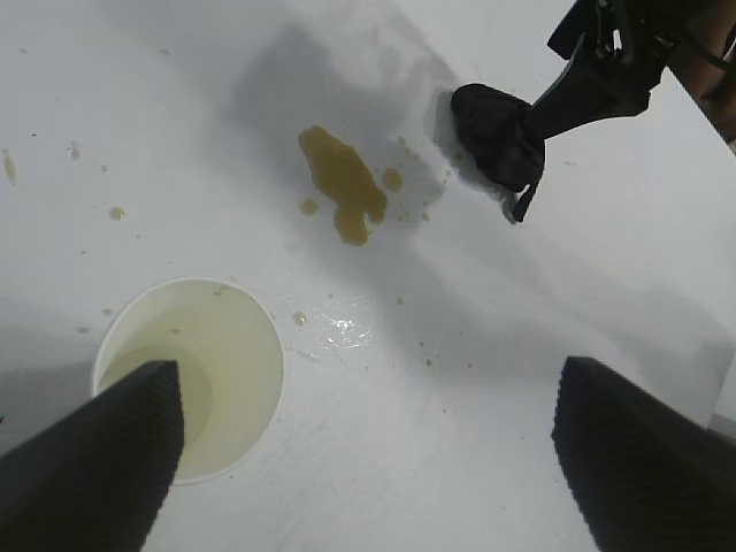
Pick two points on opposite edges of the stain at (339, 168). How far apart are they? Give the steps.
Actual span ≈ 7.1 cm
Edges: (319, 126), (365, 220)
Apparent span = √((365 − 319)² + (220 − 126)²) = 105 px
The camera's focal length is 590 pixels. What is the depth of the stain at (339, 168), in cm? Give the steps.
Depth = focal length × actual span ÷ apparent span = 590 × 7.1 ÷ 105 = 39.9 cm
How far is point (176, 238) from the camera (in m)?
0.319
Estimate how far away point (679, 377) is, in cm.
50.5
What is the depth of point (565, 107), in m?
0.376
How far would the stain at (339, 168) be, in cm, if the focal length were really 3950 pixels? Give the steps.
Depth = focal length × actual span ÷ apparent span = 3950 × 7.1 ÷ 105 = 267.1 cm
